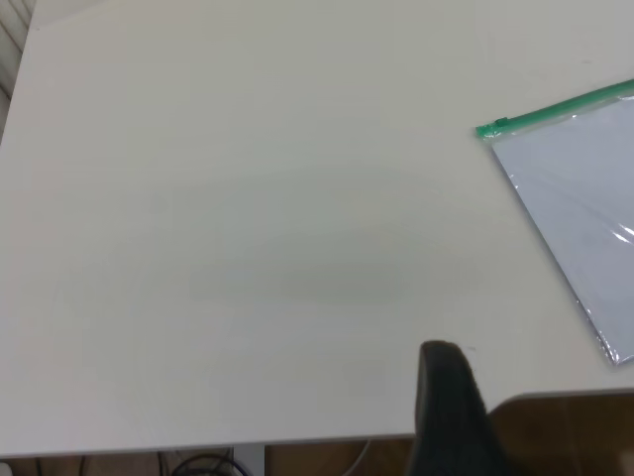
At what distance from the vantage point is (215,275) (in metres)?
0.51

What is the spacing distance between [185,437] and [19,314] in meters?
0.18

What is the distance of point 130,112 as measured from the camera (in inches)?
23.58

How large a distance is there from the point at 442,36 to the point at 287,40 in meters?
0.16

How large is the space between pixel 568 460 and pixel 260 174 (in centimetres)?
96.7

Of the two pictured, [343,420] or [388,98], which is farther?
[388,98]

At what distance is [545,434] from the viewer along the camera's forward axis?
4.003 ft

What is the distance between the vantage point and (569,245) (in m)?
0.51

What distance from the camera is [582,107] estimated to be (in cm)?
56.7

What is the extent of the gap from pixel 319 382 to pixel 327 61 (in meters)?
0.32

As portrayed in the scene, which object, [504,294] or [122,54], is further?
[122,54]

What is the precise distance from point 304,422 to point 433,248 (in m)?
0.18

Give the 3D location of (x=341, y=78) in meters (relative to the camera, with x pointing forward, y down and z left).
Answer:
(0.601, -0.164, -0.017)

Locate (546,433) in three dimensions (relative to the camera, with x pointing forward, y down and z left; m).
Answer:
(1.221, 0.376, -0.443)

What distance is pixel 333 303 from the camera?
1.630 feet

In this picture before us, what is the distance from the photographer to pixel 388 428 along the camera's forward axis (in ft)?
1.47

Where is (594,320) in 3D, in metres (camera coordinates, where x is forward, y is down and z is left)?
(0.478, 0.059, -0.211)

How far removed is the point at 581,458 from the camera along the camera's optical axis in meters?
1.20

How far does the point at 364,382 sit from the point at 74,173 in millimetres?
332

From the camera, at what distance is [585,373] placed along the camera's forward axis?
1.511ft
